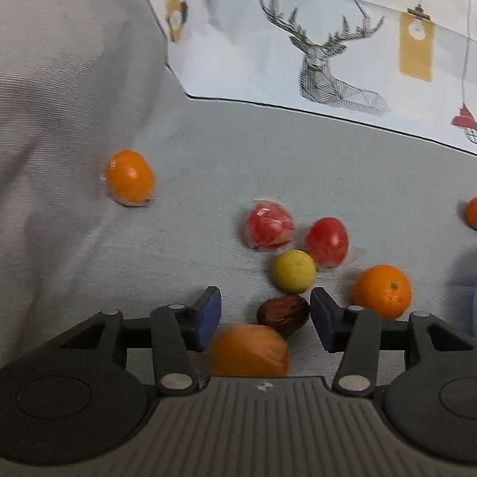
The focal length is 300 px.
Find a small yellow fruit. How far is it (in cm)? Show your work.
Position in the image: (293, 269)
Opposite edges: (271, 271), (316, 271)
Size in pixels = 316 - 271 = 45 px
Actual size: about 2.7 cm
Distance = focal length * actual size / size in pixels = 300 * 2.7 / 45 = 18.0 cm
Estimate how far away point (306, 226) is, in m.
0.225
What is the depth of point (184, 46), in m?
0.311
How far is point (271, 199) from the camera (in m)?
0.236
